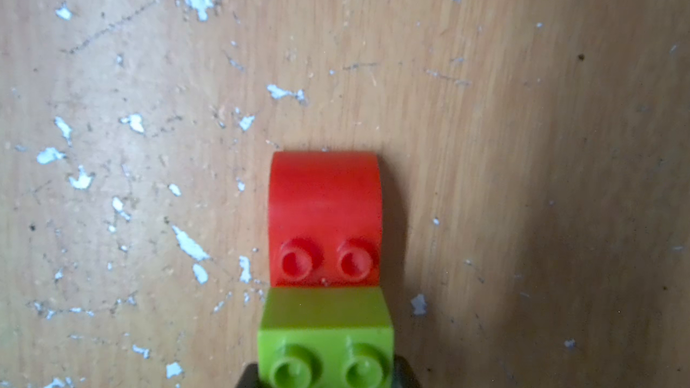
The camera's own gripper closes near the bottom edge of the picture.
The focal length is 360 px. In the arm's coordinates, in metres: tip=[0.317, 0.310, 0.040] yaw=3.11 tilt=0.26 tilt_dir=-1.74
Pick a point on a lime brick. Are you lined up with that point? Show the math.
Lime brick: pixel (324, 360)
Spot straight below the gripper: (316, 381)
Error right in the image: about 0.002 m
Error up in the image: about 0.014 m
Image right, in the arm's axes = (cos(yaw), sin(yaw)) = (cos(3.11), sin(3.11)) = (-1.000, 0.032)
Image up, in the arm's axes = (-sin(yaw), cos(yaw)) = (-0.032, -1.000)
Move = error right * image right + error up * image up = 0.002 * (-1.000, 0.032) + 0.014 * (-0.032, -1.000) = (-0.002, -0.014) m
Goal = tip + move = (0.317, 0.310) + (-0.002, -0.014) = (0.315, 0.296) m
Distance to move = sqrt((-0.002)^2 + (-0.014)^2) = 0.014 m
Lined up (within 0.02 m)? 0.014 < 0.02, so yes
